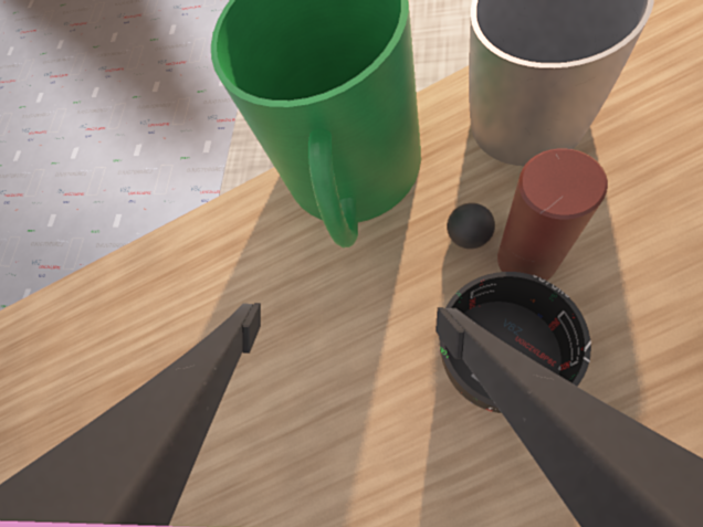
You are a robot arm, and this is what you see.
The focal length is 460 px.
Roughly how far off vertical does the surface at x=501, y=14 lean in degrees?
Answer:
1°
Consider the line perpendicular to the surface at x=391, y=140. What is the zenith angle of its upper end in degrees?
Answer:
90°
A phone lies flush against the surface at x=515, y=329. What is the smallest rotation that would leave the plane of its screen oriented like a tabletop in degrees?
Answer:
0°
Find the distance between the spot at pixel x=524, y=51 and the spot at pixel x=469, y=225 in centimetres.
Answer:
11.8 cm
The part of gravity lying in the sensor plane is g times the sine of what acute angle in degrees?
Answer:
23°
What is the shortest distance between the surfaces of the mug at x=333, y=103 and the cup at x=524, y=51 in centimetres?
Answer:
2.8 cm
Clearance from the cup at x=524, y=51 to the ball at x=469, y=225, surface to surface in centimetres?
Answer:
3.7 cm
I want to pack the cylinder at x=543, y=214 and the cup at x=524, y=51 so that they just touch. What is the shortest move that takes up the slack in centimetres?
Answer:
3.9 cm
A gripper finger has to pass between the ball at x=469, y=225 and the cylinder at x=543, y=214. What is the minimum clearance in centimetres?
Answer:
0.5 cm
